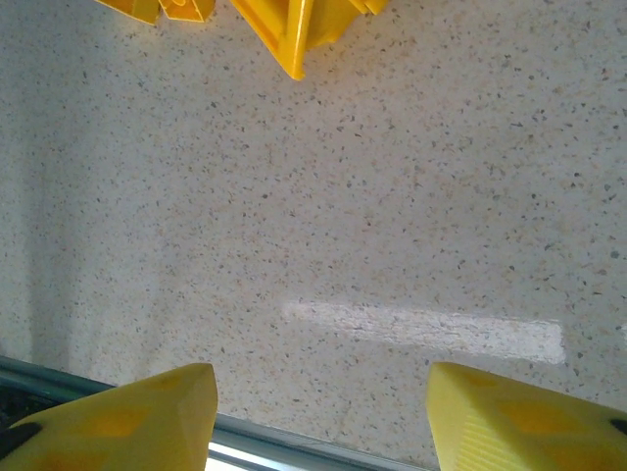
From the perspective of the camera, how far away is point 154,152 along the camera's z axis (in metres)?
0.30

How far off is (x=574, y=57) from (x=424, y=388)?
0.663ft

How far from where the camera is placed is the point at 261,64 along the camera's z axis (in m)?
0.25

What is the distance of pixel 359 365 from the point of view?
0.27 metres

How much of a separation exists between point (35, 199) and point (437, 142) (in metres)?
0.39

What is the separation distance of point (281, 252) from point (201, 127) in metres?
0.11

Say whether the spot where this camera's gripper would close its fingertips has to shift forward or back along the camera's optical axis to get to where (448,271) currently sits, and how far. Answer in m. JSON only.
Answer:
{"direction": "forward", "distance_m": 0.133}

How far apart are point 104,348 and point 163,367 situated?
0.08 metres

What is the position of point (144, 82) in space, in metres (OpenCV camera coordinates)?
(-0.131, -0.120, 0.293)

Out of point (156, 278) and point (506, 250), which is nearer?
point (506, 250)

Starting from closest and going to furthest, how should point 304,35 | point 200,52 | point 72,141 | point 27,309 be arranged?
point 304,35
point 200,52
point 72,141
point 27,309

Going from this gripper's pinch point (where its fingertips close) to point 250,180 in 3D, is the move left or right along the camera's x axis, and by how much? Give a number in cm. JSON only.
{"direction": "left", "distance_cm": 4.7}

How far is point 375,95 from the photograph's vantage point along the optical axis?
8.75 inches

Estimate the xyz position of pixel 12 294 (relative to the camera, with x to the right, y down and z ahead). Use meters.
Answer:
(-0.354, 0.065, 0.444)

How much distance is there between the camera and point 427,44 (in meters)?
0.20

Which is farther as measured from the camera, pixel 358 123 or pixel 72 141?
pixel 72 141

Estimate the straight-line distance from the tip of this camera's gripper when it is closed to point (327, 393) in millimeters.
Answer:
205

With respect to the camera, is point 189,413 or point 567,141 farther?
point 567,141

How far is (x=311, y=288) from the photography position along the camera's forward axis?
0.27 meters

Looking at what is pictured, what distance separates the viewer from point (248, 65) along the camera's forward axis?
252mm

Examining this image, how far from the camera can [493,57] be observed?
0.19m

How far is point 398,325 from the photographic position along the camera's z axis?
247 mm

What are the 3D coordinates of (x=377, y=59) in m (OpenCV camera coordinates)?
(0.036, -0.102, 0.217)

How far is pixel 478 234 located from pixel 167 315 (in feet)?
0.87

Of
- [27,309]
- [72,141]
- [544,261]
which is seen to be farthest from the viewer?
[27,309]

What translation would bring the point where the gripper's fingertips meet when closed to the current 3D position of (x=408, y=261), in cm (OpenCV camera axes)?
(5.6, -2.1, 14.3)

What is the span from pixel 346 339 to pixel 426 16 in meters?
0.20
